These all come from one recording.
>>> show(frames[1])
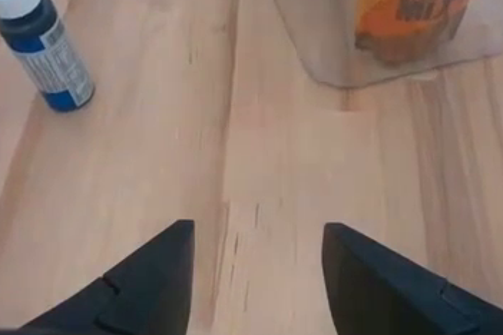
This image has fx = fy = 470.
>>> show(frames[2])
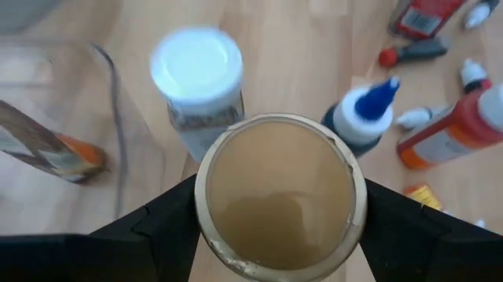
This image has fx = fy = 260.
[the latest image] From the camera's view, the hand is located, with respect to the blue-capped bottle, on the left.
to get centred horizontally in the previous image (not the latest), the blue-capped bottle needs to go right.
